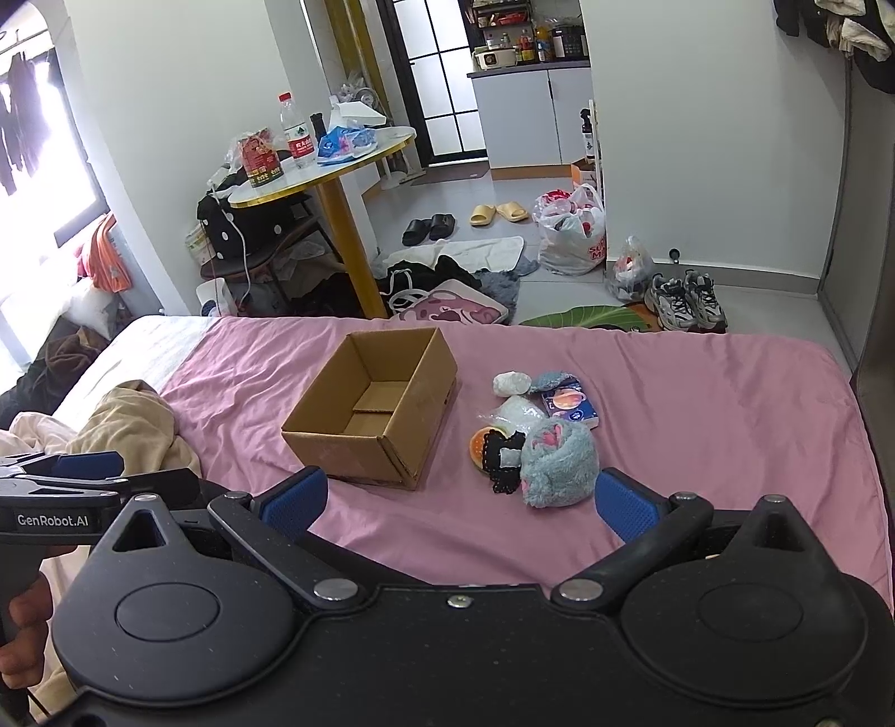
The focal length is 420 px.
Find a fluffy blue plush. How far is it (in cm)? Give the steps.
Location: (560, 465)
Edge pixels: (521, 464), (598, 459)
Span in pixels = √((598 - 521)² + (464 - 459)²) = 77 px
Real span ≈ 8.0 cm
Depth = focal length · real span / span in pixels = 420 · 8.0 / 77 = 43.6 cm
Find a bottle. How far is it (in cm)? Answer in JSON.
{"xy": [296, 132], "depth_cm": 90.0}
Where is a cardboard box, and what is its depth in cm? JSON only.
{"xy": [368, 418], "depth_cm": 59.2}
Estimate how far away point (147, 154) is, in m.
1.141
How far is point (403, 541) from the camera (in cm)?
41.6
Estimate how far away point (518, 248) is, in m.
1.791
